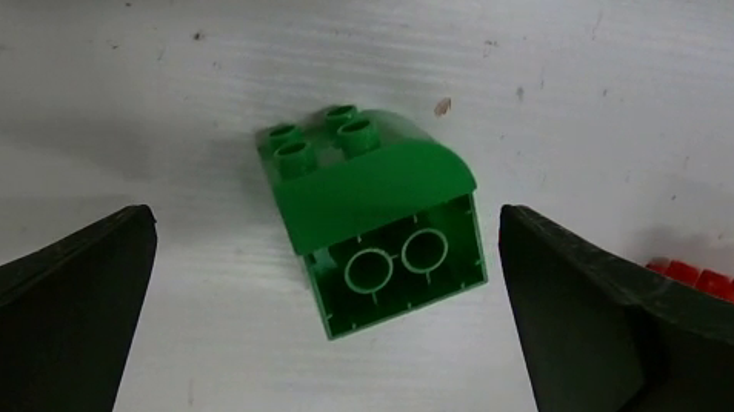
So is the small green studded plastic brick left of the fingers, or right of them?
To grasp the small green studded plastic brick, the jaws have to slide right.
